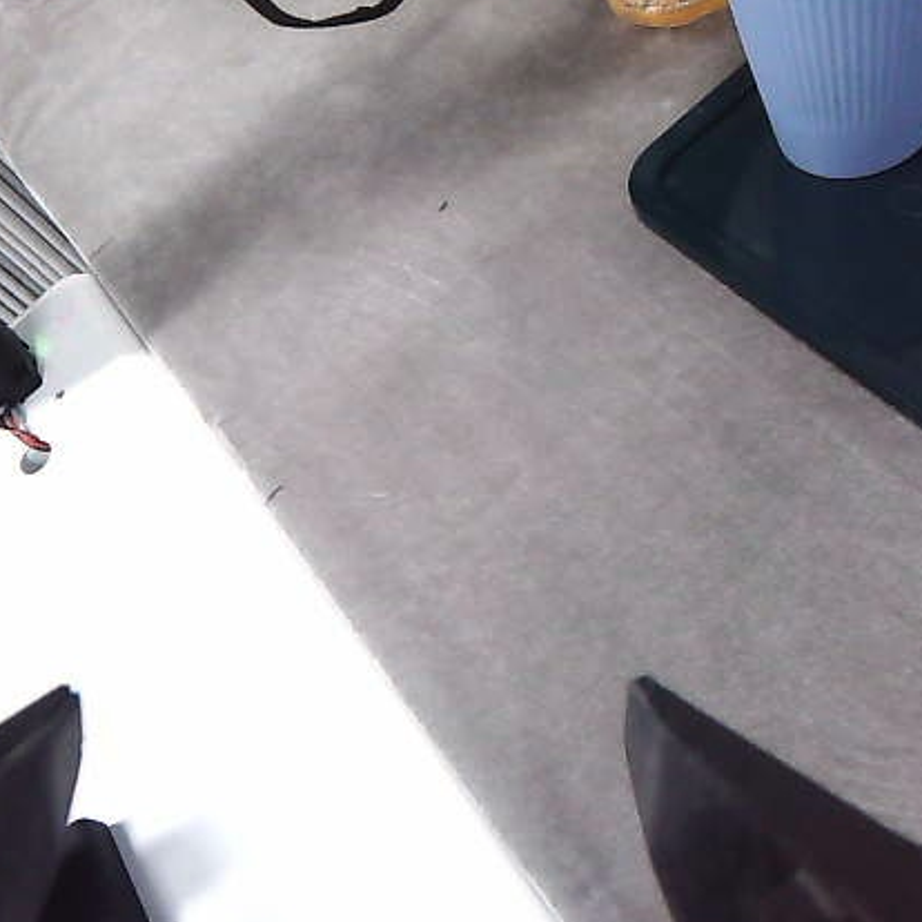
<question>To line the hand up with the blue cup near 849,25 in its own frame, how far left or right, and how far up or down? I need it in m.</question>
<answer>It's 0.151 meters to the right and 0.088 meters up.</answer>
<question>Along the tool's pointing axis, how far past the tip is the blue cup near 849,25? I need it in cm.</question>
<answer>23.1 centimeters ahead.</answer>
